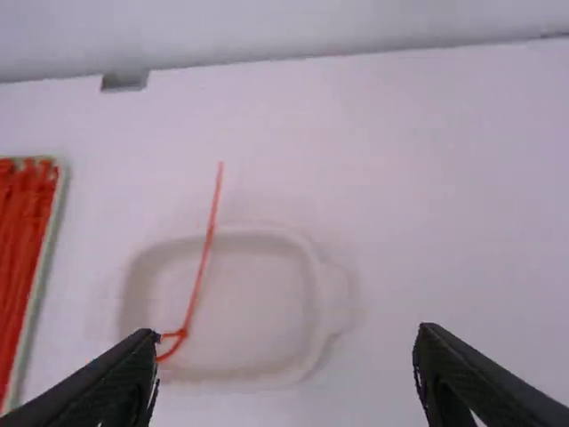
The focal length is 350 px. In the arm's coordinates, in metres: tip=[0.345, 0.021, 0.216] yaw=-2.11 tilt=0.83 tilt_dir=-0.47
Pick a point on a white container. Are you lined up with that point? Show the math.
White container: pixel (273, 302)
Where the gripper would land, going straight down: (309, 352)
Error right in the picture ≈ -0.035 m
Error up in the picture ≈ 0.048 m
Picture right, in the arm's axes = (cos(yaw), sin(yaw)) = (cos(-2.11), sin(-2.11)) = (-0.513, -0.858)
Picture up, in the arm's axes = (-sin(yaw), cos(yaw)) = (0.858, -0.513)
Move = error right × picture right + error up × picture up = -0.035 × (-0.513, -0.858) + 0.048 × (0.858, -0.513) = (0.059, 0.005) m
Target = tip + move = (0.345, 0.021) + (0.059, 0.005) = (0.404, 0.026) m
Length of the move = √(0.059² + 0.005²) = 0.059 m
Lined up (within 0.02 m)? 0.059 ≥ 0.02, so no
